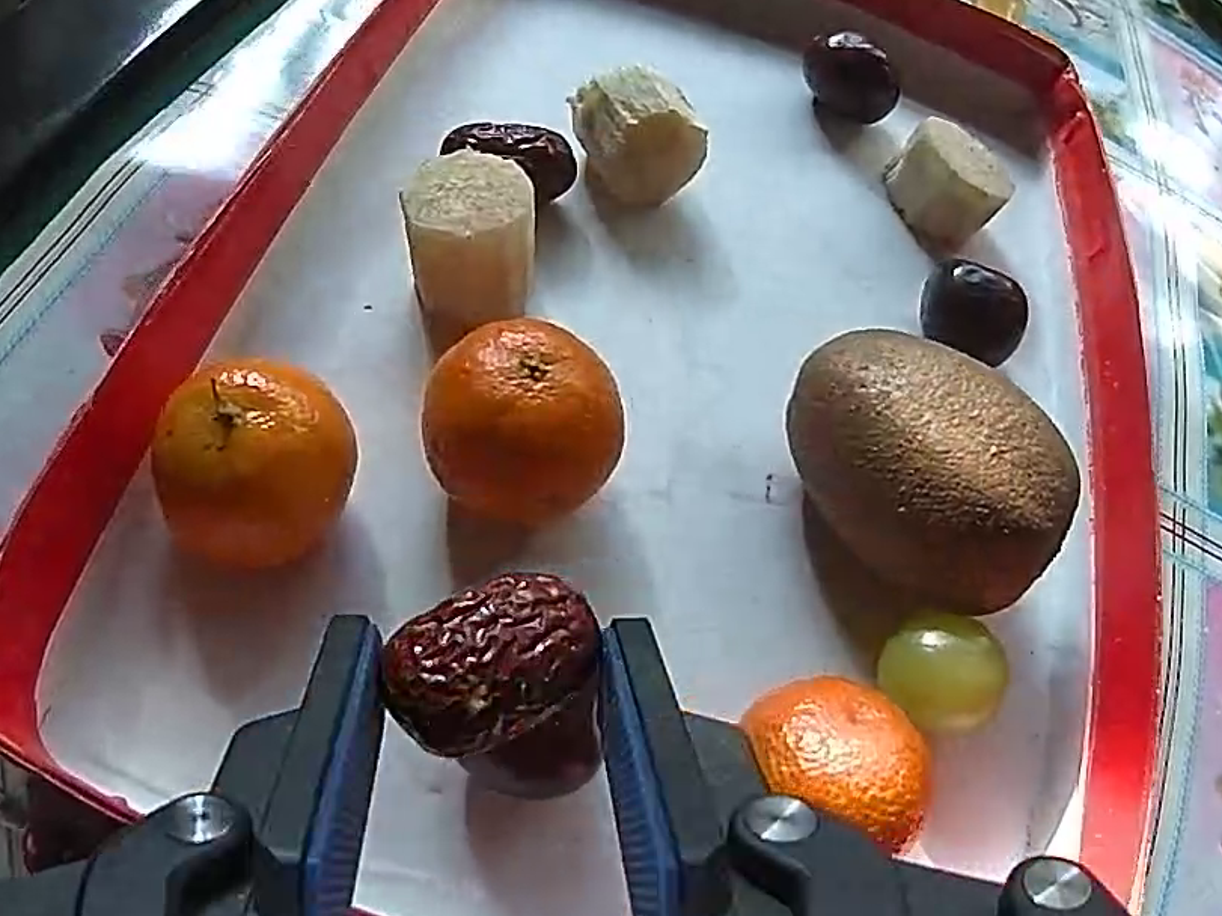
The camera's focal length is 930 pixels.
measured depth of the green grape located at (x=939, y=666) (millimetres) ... 147
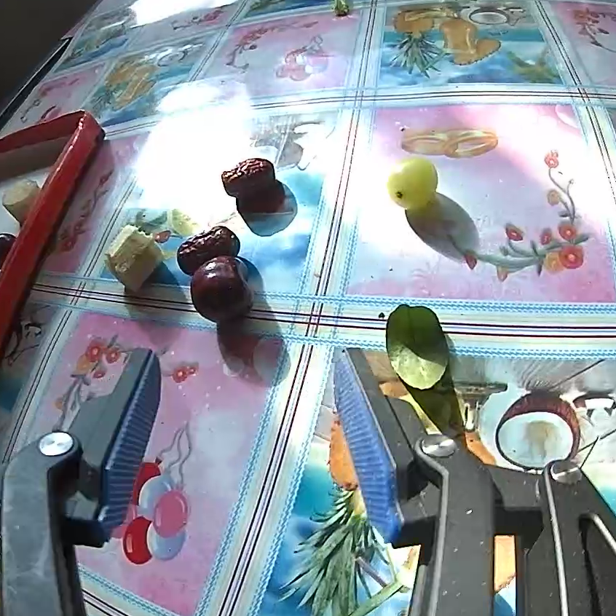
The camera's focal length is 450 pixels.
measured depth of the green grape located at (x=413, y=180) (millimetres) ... 189
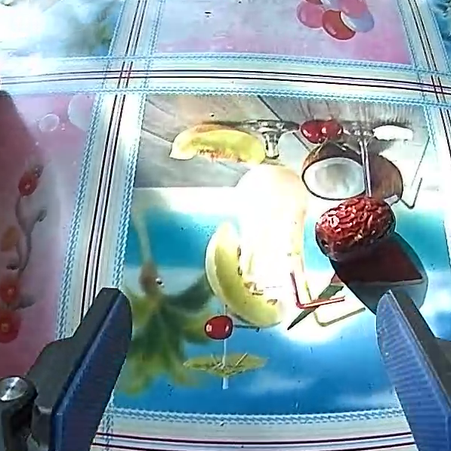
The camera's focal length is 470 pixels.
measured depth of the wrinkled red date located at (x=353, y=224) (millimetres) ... 153
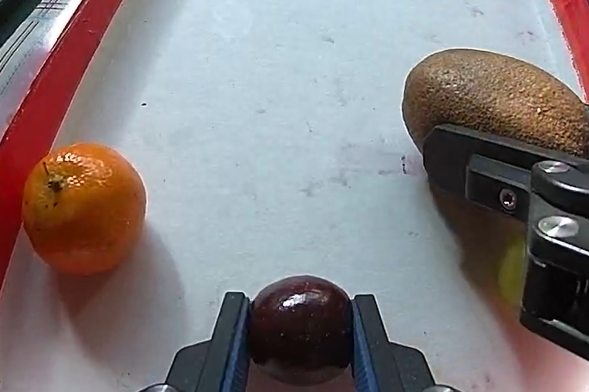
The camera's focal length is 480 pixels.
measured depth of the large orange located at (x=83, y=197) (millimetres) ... 112
